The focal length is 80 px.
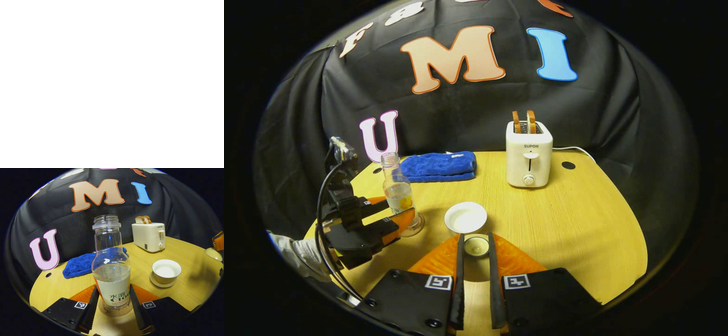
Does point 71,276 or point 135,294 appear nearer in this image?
point 135,294

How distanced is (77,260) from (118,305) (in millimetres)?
299

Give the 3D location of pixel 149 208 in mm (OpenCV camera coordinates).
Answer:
(294, -391, 443)

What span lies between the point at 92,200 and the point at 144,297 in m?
0.514

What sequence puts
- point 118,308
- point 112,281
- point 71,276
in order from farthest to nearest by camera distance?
1. point 71,276
2. point 118,308
3. point 112,281

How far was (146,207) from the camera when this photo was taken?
44.1cm

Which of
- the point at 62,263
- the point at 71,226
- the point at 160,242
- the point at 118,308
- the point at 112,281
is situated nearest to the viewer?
the point at 112,281

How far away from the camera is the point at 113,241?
0.289ft

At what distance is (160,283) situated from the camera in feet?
0.511

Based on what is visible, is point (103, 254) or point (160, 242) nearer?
point (103, 254)

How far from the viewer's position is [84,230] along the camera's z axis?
42.0 cm

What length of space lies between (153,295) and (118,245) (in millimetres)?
97

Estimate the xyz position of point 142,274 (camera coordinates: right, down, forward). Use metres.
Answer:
(0.103, 0.086, 0.227)

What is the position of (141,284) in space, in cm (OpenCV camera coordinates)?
(8.5, 10.7, 18.8)

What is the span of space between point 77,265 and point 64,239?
0.793 feet

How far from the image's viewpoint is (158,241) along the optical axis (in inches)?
12.05

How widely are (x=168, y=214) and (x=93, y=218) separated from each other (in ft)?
2.039

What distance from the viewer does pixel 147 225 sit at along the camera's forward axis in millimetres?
296

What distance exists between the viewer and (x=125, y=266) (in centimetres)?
9.3

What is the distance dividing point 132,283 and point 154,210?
0.615 metres

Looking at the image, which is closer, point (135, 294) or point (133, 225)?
point (135, 294)

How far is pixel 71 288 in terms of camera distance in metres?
0.211

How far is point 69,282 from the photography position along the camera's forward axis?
0.800ft
